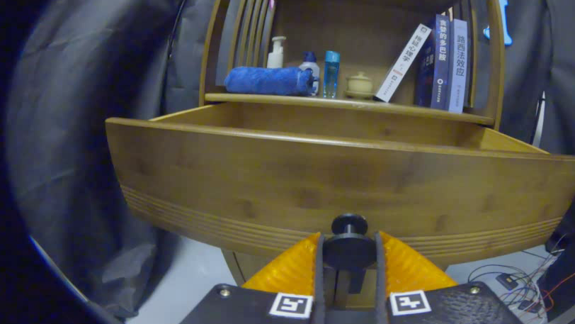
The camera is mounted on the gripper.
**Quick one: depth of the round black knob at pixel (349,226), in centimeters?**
14.8 cm.

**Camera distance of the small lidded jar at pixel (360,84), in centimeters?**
56.0 cm.

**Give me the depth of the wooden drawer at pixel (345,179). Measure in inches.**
5.9 in.

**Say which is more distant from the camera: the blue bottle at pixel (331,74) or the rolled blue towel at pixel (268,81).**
The blue bottle.

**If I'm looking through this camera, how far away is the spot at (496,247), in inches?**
5.3 in.

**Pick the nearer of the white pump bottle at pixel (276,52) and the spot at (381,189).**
The spot at (381,189).

